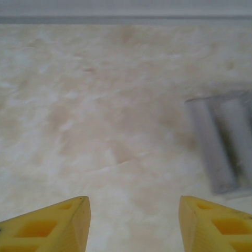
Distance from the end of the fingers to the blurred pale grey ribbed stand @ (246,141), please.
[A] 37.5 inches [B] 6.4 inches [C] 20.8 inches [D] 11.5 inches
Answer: [B]
